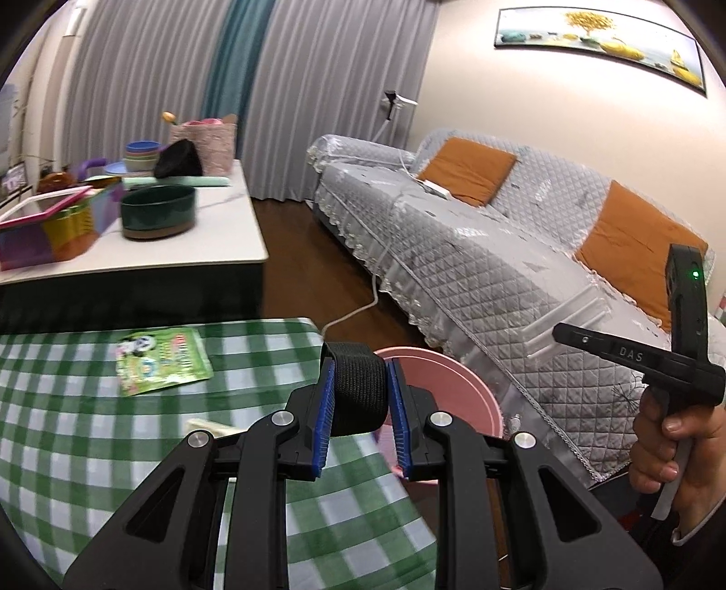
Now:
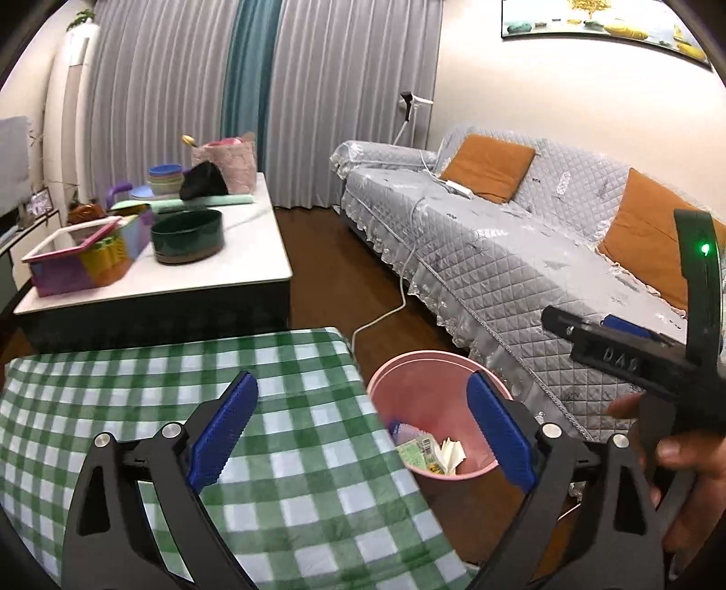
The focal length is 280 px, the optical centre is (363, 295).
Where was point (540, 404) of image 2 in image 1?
[517, 406]
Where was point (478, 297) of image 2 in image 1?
[454, 296]
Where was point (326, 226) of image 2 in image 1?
[298, 219]
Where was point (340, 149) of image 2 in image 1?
[319, 142]
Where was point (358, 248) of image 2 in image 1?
[329, 243]
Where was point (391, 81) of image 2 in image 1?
[377, 81]
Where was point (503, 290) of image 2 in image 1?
[482, 290]
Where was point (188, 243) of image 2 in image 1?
[158, 218]
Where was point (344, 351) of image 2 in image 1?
[318, 343]
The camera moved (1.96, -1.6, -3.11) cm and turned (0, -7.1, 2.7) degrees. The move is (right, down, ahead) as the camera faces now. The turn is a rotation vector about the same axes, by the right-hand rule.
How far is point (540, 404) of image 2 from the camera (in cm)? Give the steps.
In image 1: (517, 406)
Lens distortion: too large to triangulate
Depth by eye ≈ 53.5 cm
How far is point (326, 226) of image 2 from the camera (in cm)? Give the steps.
In image 1: (298, 219)
Lens distortion: small
Corrected for the turn = (298, 219) rotated by (0, 7.1, -2.7) degrees = (330, 223)
Shift in x = 330 − 326 = 4 px, too small to triangulate
Depth by eye ≈ 189.5 cm
